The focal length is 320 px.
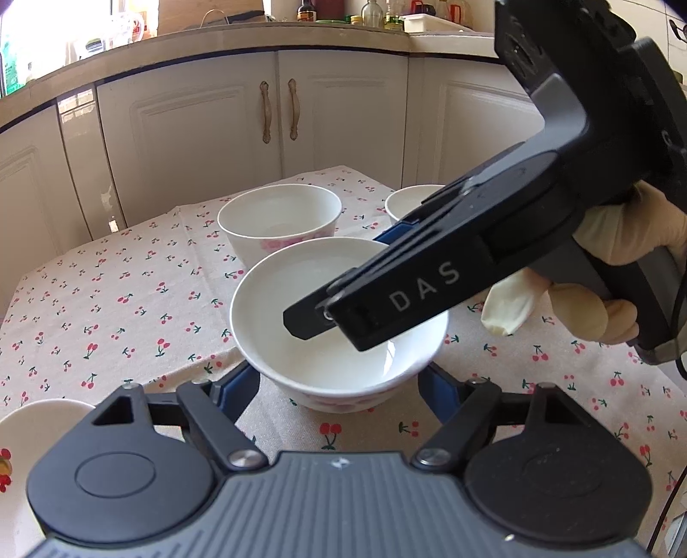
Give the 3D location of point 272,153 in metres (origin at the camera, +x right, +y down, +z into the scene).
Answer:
(-0.152, -0.308, 0.671)

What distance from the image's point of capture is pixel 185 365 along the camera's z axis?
7.60 inches

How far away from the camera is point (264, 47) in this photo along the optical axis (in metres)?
0.507

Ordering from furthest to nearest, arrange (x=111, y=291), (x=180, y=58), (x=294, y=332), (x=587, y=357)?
1. (x=180, y=58)
2. (x=111, y=291)
3. (x=587, y=357)
4. (x=294, y=332)

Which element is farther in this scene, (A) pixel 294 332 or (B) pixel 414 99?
(B) pixel 414 99

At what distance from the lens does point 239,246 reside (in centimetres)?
24.3

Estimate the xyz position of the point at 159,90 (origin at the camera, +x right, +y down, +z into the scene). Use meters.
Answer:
(-0.348, -0.381, 0.455)

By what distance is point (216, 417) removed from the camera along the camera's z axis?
0.255 feet

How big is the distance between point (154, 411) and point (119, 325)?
198 millimetres

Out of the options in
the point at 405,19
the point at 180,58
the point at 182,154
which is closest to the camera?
the point at 180,58

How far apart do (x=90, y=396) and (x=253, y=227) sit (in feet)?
0.705

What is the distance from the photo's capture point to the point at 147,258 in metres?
0.312

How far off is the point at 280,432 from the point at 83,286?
287mm

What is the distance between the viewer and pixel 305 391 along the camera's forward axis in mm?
118

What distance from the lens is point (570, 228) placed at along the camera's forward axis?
6.9 centimetres

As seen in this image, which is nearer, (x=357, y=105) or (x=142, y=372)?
(x=142, y=372)

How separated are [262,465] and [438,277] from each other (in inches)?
2.30

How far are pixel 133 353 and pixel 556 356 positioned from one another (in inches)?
12.59

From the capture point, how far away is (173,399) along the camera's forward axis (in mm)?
92

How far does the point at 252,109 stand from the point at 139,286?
0.493 meters

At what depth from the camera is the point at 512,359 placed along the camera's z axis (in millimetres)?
197

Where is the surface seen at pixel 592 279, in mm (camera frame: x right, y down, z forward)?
(99, -4, 97)

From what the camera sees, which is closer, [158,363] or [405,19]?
[158,363]
